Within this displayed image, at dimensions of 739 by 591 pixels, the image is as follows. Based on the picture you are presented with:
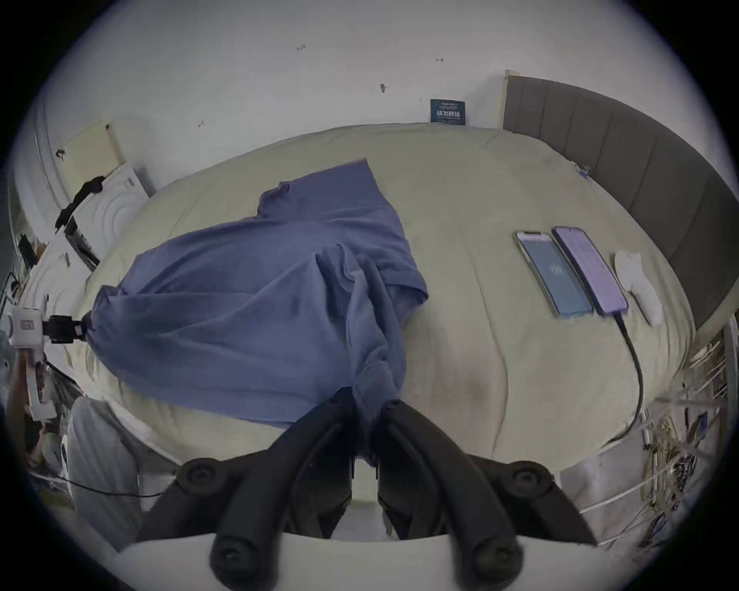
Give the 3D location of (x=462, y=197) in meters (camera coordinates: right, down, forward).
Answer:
(0.152, -0.161, 0.314)

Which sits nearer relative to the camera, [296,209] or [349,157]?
[296,209]

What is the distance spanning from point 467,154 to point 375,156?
22.7cm

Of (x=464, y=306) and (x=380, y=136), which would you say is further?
(x=380, y=136)

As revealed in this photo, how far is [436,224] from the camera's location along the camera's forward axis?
0.919 feet

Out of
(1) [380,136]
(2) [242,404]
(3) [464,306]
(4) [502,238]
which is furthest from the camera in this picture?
(1) [380,136]

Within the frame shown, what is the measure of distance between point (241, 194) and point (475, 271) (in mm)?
511

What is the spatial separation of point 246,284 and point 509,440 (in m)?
0.30

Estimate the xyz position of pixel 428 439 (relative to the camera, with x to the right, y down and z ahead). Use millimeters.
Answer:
(20, 49, 63)

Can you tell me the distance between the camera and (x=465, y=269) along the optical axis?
0.758 ft

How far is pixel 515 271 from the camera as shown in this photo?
0.726ft

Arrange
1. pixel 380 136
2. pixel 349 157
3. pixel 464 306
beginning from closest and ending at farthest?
pixel 464 306 → pixel 349 157 → pixel 380 136

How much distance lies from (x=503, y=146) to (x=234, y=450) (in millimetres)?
861

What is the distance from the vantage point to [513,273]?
8.66 inches

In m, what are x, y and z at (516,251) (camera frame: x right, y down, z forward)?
(0.190, -0.057, 0.239)

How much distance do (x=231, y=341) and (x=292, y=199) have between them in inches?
8.99

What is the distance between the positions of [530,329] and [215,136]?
1481 mm

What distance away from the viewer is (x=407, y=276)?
19.5 cm

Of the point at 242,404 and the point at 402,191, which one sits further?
the point at 402,191

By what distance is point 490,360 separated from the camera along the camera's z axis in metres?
0.17

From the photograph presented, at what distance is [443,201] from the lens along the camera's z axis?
0.31 m

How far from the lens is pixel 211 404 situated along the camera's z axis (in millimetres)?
157

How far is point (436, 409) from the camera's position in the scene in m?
0.15
